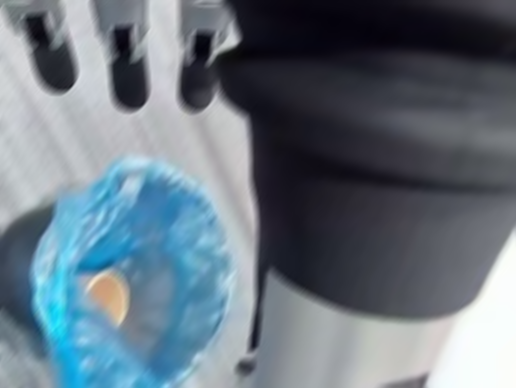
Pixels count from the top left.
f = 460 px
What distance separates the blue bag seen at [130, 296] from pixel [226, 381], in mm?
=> 274
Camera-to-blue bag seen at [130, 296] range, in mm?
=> 626
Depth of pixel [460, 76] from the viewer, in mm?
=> 60
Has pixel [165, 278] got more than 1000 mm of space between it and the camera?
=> No.
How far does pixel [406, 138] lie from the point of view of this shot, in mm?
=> 61
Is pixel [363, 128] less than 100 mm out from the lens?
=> Yes.
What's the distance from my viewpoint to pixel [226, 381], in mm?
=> 797
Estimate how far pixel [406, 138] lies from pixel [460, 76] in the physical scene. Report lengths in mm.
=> 10
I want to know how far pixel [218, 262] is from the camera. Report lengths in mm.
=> 572
